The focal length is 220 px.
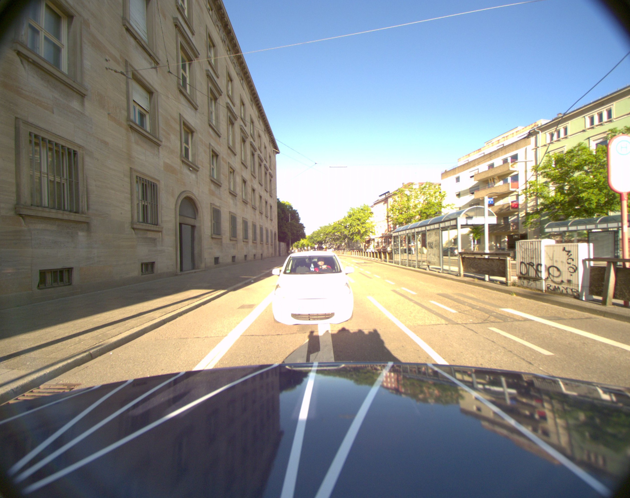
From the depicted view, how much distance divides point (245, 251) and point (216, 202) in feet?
23.7

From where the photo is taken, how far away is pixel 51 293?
244 inches

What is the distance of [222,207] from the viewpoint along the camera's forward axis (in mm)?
17416

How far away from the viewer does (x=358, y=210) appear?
217ft

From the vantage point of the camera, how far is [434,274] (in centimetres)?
1129

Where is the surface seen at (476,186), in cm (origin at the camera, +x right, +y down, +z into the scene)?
(2620, -1059, 3604)

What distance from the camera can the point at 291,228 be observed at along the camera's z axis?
5507cm

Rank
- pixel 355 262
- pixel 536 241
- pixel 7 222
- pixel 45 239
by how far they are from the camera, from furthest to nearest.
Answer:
pixel 536 241 > pixel 355 262 > pixel 45 239 > pixel 7 222

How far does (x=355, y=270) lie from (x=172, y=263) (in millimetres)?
11262

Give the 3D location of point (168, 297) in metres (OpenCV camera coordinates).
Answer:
(-5.03, 1.56, 7.52)

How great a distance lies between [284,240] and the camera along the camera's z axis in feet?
179

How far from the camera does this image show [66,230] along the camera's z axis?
6.61 metres

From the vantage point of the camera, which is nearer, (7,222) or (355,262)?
(7,222)

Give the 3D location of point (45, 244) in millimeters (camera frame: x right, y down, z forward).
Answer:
(-7431, -183, 6069)

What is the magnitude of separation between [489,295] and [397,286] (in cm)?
295

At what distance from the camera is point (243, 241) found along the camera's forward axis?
22110 mm

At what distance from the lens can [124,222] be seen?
8.58 m

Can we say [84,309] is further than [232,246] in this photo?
No

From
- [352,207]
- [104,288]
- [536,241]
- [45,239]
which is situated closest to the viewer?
[45,239]

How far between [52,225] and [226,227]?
12.0 m

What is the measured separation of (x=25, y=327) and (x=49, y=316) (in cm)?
76

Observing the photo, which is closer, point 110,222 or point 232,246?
point 110,222

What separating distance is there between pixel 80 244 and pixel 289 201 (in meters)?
56.5
